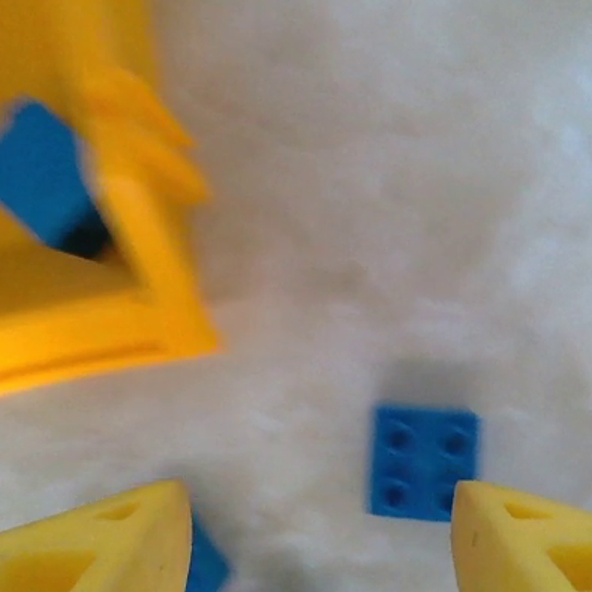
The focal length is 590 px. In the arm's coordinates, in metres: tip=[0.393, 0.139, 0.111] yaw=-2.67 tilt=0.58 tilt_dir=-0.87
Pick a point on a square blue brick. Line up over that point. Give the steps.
Square blue brick: pixel (423, 459)
Going straight down, the gripper lands at: (364, 430)
Error right in the picture: about 0.018 m
Error up in the picture: about -0.006 m
Picture right, in the arm's axes = (cos(yaw), sin(yaw)) = (cos(-2.67), sin(-2.67)) = (-0.891, -0.454)
Picture up, in the arm's axes = (-sin(yaw), cos(yaw)) = (0.454, -0.891)
Move = error right * picture right + error up * picture up = 0.018 * (-0.891, -0.454) + (-0.006) * (0.454, -0.891) = (-0.019, -0.003) m
New position = tip + move = (0.393, 0.139) + (-0.019, -0.003) = (0.374, 0.136) m
Length of the move = sqrt((-0.019)^2 + (-0.003)^2) = 0.019 m
Lined up before the move (within 0.02 m)? 0.019 < 0.02, so yes
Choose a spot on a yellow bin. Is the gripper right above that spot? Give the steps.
Yellow bin: pixel (35, 343)
Going straight down, the gripper lands at: (364, 430)
Error right in the picture: about -0.091 m
Error up in the picture: about 0.027 m
Picture right, in the arm's axes = (cos(yaw), sin(yaw)) = (cos(-2.67), sin(-2.67)) = (-0.891, -0.454)
Picture up, in the arm's axes = (-sin(yaw), cos(yaw)) = (0.454, -0.891)
Move = error right * picture right + error up * picture up = -0.091 * (-0.891, -0.454) + 0.027 * (0.454, -0.891) = (0.093, 0.017) m
New position = tip + move = (0.393, 0.139) + (0.093, 0.017) = (0.486, 0.156) m
Length of the move = sqrt(0.093^2 + 0.017^2) = 0.095 m
Lined up (within 0.02 m)? 0.095 >= 0.02, so no
